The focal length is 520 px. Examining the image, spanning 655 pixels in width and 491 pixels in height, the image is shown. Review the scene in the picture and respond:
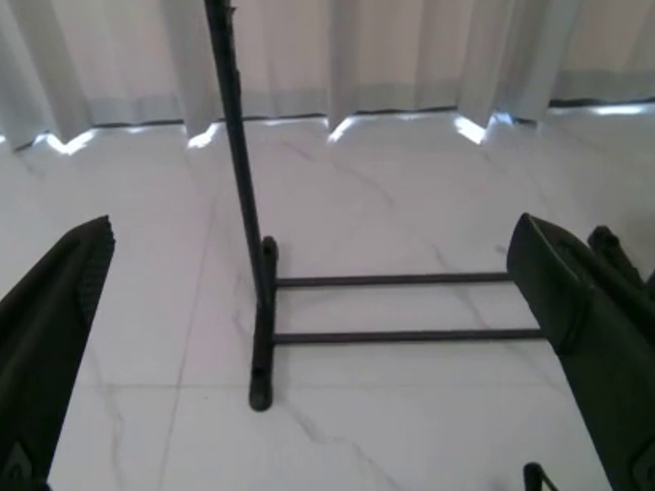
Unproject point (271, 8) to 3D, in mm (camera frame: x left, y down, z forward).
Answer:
(148, -629, 1358)

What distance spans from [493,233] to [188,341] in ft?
2.361

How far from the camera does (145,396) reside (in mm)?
907

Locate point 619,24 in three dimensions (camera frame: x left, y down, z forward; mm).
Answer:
(-759, -580, 1432)

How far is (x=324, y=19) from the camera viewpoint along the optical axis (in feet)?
4.322

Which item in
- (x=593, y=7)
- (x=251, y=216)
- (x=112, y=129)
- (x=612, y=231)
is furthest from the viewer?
(x=112, y=129)

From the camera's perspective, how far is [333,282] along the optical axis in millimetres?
1099

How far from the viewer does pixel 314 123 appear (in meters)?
1.584

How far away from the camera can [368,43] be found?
4.727 feet

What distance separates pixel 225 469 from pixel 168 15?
108.0 cm

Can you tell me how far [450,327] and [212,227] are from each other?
594 mm

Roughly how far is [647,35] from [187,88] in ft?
4.078

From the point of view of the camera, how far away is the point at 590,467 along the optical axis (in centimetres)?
83.1

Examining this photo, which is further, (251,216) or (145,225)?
(145,225)

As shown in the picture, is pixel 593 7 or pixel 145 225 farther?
pixel 593 7

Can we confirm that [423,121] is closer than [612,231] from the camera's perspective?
No

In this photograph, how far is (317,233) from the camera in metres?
1.226

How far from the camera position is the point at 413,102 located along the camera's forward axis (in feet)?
5.154

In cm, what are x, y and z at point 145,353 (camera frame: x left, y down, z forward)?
(35.4, 21.1, 97.6)

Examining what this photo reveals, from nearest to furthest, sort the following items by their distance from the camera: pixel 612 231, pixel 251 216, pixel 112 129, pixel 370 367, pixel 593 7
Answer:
pixel 251 216 < pixel 370 367 < pixel 612 231 < pixel 593 7 < pixel 112 129

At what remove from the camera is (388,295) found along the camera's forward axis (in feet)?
3.559

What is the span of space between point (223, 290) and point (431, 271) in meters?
0.446

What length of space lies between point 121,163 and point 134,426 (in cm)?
84.7
